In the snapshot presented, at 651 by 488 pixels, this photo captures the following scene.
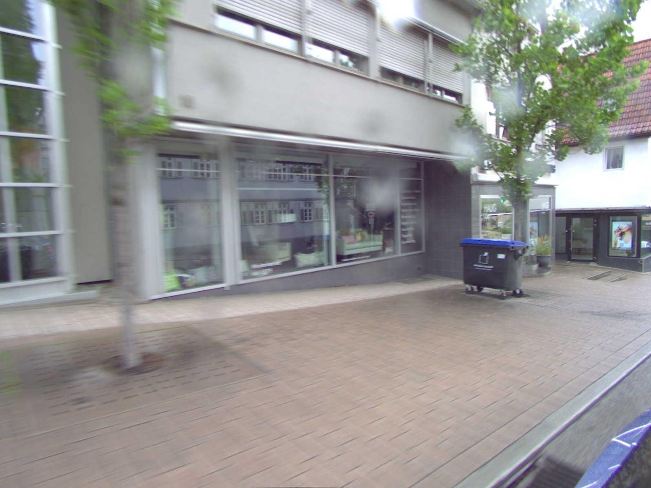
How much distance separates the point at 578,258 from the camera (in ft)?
66.0

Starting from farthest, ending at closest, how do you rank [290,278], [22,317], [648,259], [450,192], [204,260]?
[648,259], [450,192], [290,278], [204,260], [22,317]

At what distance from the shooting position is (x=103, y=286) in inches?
282

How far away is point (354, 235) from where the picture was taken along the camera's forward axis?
10.8m

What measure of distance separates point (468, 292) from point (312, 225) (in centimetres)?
413

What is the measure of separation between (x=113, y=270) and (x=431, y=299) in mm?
6370

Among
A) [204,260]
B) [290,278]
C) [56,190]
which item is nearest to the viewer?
[56,190]

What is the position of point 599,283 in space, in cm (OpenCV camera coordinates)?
(806, 112, 1245)

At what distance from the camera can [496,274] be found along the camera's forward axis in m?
9.47

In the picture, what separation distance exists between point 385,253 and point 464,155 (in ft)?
10.6

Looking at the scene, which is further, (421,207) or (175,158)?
(421,207)

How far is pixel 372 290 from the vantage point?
9542mm

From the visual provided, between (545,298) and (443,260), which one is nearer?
(545,298)

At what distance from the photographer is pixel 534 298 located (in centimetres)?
940

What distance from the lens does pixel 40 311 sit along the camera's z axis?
5575mm

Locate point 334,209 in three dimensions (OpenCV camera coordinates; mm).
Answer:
(217, -807, 9863)

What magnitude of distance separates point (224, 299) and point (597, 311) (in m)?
7.23

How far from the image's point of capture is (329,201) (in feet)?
32.1

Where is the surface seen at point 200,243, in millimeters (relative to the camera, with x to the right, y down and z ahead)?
(-3276, -8, 10400)

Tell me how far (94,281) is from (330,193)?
6.27 m

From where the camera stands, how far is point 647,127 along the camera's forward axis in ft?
57.5

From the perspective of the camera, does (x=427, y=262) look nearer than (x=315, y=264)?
No

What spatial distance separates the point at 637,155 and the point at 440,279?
1270cm
